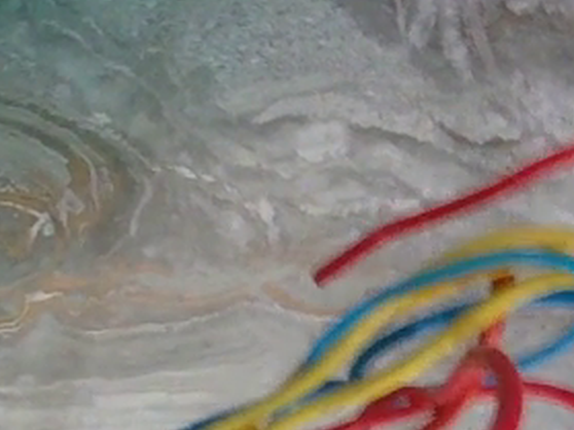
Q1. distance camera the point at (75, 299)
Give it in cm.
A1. 25

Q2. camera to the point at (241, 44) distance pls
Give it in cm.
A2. 30

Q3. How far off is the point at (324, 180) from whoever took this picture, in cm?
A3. 30

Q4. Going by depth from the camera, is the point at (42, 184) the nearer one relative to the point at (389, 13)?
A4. Yes

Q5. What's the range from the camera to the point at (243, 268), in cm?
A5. 28

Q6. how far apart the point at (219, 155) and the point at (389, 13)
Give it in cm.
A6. 10

